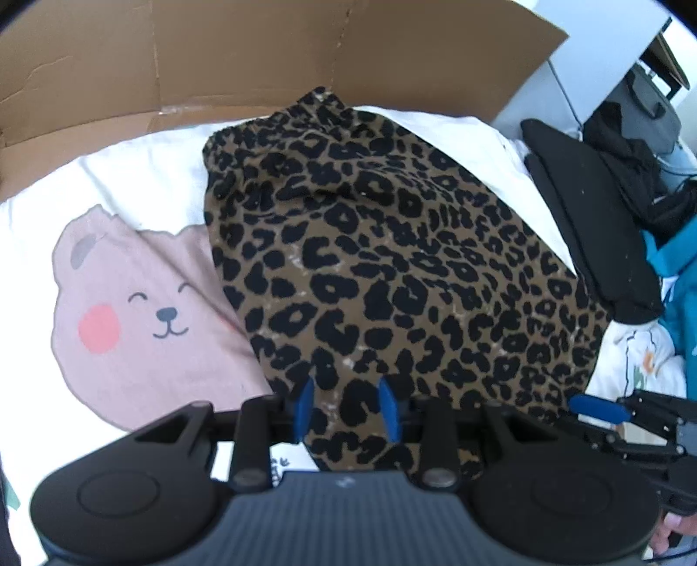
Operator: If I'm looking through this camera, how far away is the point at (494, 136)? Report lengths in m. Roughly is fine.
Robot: 0.33
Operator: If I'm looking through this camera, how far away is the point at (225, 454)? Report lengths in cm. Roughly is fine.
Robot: 17
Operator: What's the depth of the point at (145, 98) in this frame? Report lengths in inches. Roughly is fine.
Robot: 11
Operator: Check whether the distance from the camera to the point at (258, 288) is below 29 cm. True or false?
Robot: True
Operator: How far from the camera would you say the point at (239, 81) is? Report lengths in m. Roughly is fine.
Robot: 0.31
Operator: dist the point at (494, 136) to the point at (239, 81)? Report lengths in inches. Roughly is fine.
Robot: 13
